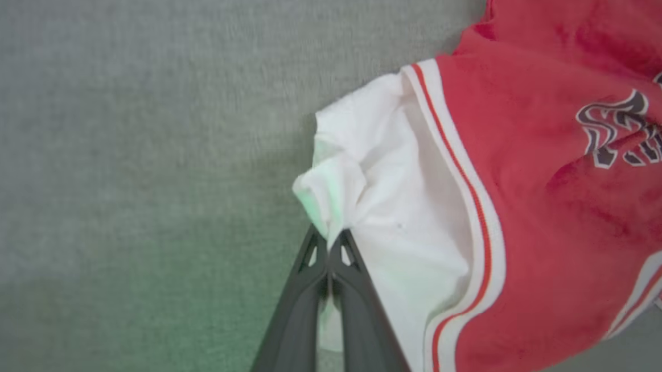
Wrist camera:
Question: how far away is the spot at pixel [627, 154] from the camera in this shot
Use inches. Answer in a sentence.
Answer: The scene depth at the spot at pixel [627, 154] is 6.8 inches.

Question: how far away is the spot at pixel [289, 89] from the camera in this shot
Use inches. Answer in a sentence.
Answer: The scene depth at the spot at pixel [289, 89] is 5.1 inches.

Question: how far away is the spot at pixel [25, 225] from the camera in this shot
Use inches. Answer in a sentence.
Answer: The scene depth at the spot at pixel [25, 225] is 4.1 inches.

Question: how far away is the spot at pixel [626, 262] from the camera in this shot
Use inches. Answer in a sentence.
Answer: The scene depth at the spot at pixel [626, 262] is 6.5 inches.

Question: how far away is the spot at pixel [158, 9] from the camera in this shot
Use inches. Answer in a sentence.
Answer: The scene depth at the spot at pixel [158, 9] is 4.8 inches.

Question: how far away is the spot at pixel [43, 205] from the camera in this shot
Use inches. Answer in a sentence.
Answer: The scene depth at the spot at pixel [43, 205] is 4.2 inches.

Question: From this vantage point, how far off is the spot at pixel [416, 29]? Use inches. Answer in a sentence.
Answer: The spot at pixel [416, 29] lies at roughly 5.9 inches from the camera.

